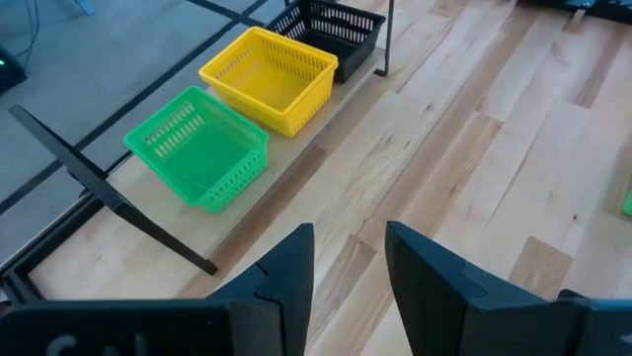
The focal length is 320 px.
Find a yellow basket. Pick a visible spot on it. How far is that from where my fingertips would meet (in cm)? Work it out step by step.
Where the fingertips would meet: at (348, 237), depth: about 11.0 cm
Yellow basket: at (269, 74), depth: about 48.0 cm
Forward = object depth - fingertip depth = 48.0 - 11.0 = 37.0 cm
Right of the fingertips: about -8.5 cm
Down from the fingertips: about -17.9 cm
Total distance = sqrt(forward^2 + right^2 + down^2) = sqrt(37.0^2 + (-8.5)^2 + (-17.9)^2) = 42.0 cm
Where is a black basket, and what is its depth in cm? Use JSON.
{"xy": [328, 25], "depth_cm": 51.3}
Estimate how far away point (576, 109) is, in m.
0.45
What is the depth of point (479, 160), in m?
0.43
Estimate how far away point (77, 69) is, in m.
2.18
